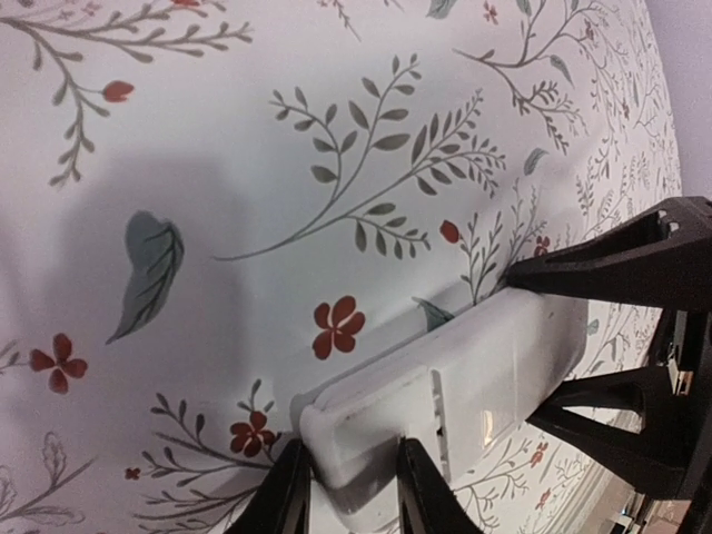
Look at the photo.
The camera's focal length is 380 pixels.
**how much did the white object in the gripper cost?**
can't tell from the photo

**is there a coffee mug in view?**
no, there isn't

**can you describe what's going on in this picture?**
black gripper fingers are around a glossy white object with rounded edges and a seam. it's resting on a pale surface printed with leafy sprigs and small red flowers. more dark gripper fingertips show at the bottom edge.

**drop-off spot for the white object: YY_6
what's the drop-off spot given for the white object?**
the drop-off spot is given as YY_6.

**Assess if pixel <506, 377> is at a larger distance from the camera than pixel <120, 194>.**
Yes.

